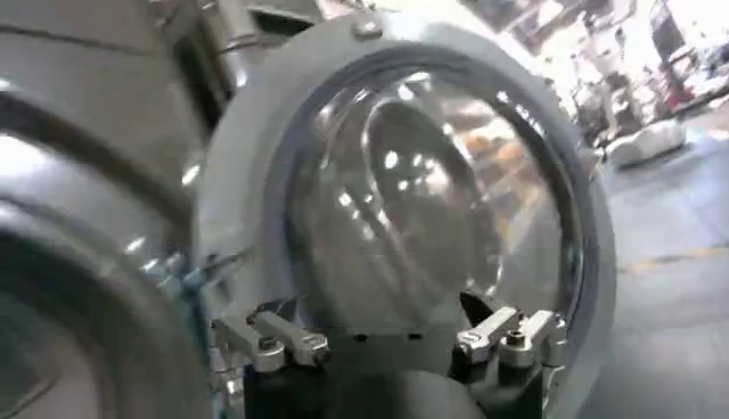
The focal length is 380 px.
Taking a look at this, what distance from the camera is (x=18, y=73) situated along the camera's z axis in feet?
1.030

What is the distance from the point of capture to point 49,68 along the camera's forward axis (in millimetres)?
335

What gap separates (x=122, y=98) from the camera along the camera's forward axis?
0.379 m

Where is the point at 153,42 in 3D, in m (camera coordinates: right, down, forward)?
(-0.246, -0.197, 0.439)

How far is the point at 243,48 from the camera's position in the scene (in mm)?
495

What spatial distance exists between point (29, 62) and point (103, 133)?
7.8 centimetres

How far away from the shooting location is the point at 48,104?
0.321 meters

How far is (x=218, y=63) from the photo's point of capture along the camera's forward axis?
488mm

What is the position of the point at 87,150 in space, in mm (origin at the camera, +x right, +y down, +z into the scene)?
(-243, -52, 330)

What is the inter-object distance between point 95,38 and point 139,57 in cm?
4.2

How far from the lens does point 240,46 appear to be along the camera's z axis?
19.51 inches

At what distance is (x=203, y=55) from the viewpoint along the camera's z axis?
19.62 inches
